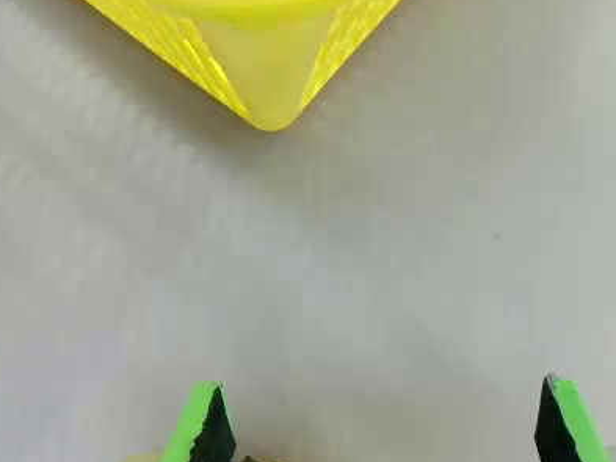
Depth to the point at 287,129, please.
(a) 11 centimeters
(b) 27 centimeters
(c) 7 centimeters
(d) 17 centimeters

b

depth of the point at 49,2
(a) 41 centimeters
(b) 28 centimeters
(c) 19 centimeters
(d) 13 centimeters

b

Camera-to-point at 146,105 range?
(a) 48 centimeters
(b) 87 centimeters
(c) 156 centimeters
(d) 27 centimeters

d

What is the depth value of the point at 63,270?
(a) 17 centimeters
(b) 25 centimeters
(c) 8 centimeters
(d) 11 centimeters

b

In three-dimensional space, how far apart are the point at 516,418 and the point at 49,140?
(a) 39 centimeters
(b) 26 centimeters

b

